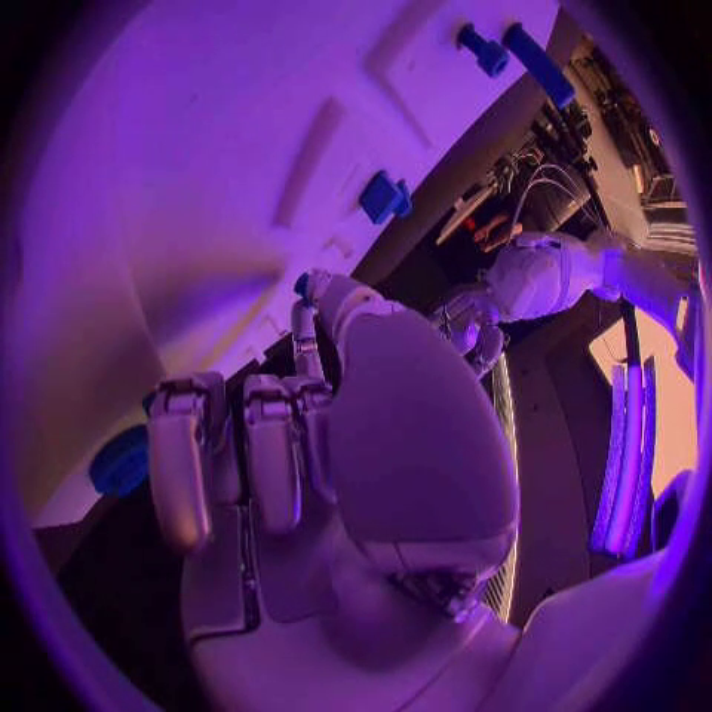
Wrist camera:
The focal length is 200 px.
[INFO] the surface at <214, 337> distance to camera (centimeters): 11.6
[INFO] distance from camera to the surface at <376, 239> (centimeters): 24.1
[INFO] camera-to-surface at <301, 215> distance (centimeters): 8.6
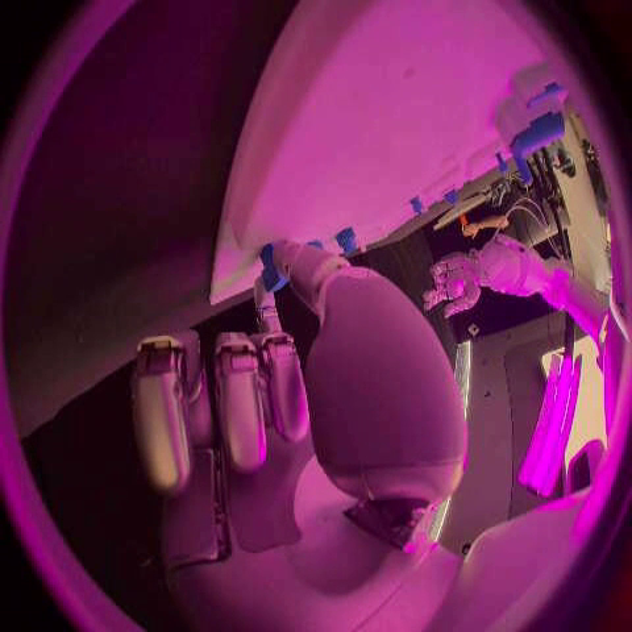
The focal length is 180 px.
[INFO] the surface at <274, 174> distance to camera (centimeters): 4.9
[INFO] distance from camera to the surface at <194, 257> (centimeters): 10.2
[INFO] camera-to-surface at <170, 325> distance (centimeters): 16.9
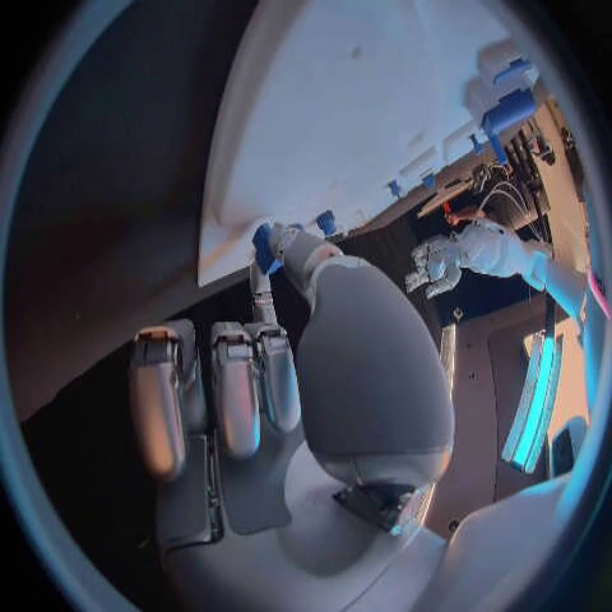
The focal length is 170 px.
[INFO] the surface at <188, 190> distance to camera (centimeters): 7.5
[INFO] distance from camera to the surface at <175, 204> (centimeters): 7.7
[INFO] camera-to-surface at <157, 276> distance (centimeters): 11.9
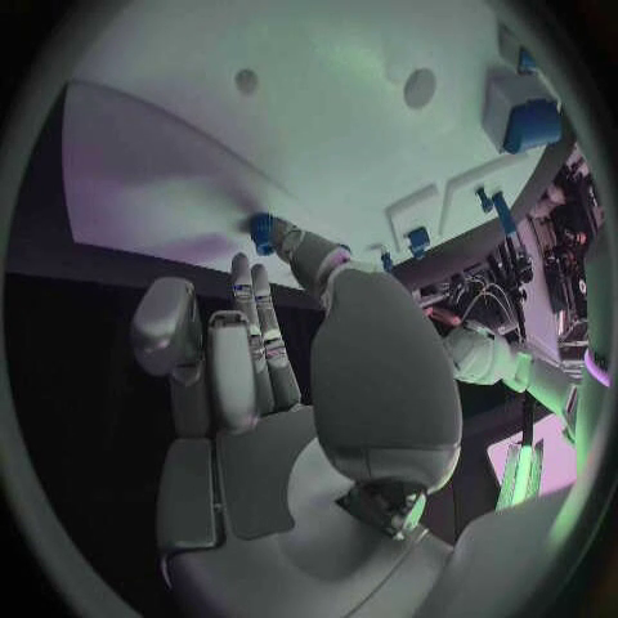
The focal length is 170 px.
[INFO] the surface at <406, 164> distance to camera (centimeters): 9.2
[INFO] distance from camera to the surface at <365, 169> (centimeters): 9.2
[INFO] camera-to-surface at <234, 162> distance (centimeters): 7.4
